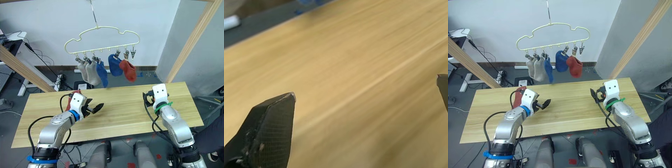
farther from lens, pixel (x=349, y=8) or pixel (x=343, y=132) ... pixel (x=349, y=8)
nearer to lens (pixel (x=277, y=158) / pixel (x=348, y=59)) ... pixel (x=277, y=158)
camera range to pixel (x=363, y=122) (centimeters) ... 17.7
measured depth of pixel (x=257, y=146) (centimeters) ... 6.8
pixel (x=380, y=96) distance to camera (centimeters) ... 18.9
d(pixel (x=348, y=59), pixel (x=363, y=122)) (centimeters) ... 6.3
